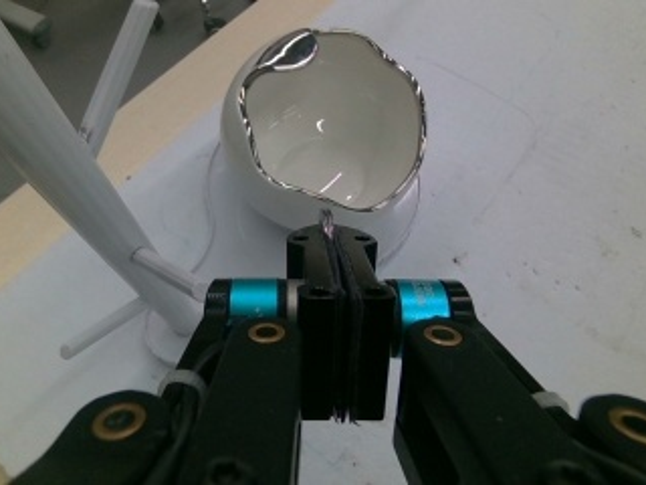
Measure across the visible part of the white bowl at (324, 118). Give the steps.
Physical size ≈ 13.2 cm
Edge pixels: (222, 108), (422, 151)
Apparent size = √((422 − 222)² + (151 − 108)²) = 205 px
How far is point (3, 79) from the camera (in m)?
0.094
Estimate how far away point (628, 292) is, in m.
0.315
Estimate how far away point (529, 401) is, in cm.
5.7
